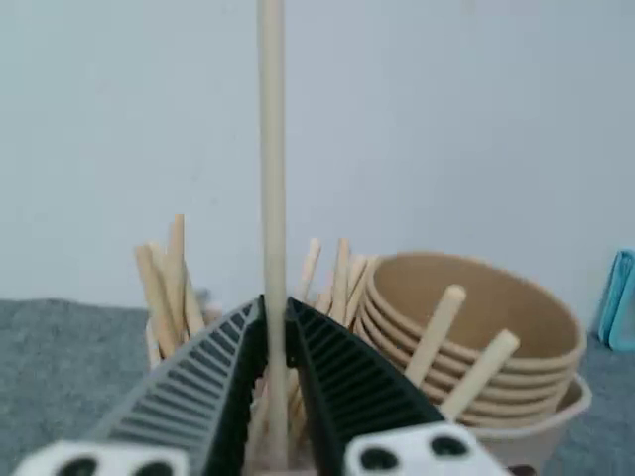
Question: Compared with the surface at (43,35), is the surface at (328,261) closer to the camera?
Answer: No

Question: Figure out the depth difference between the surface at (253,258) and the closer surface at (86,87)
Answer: 0.084 m

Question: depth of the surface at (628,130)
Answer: 0.450 m

